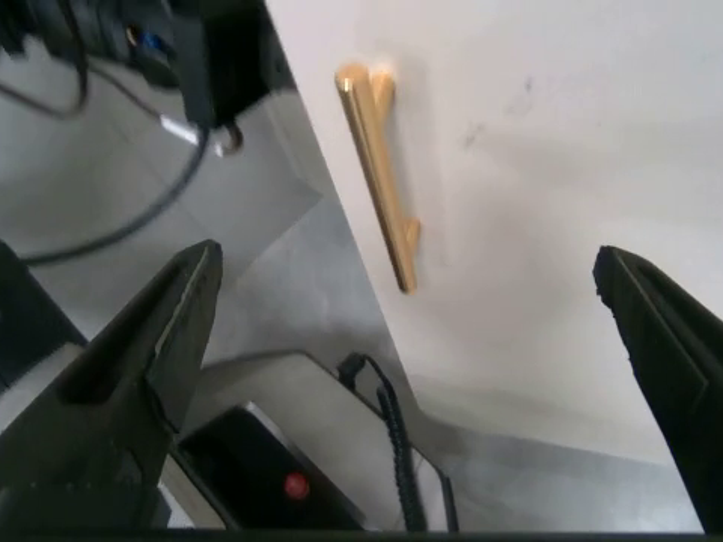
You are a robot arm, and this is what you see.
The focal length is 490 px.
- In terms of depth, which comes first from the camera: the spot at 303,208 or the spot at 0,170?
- The spot at 0,170.
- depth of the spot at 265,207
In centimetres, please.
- 97.1cm.
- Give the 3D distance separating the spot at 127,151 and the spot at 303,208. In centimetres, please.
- 40.1cm.
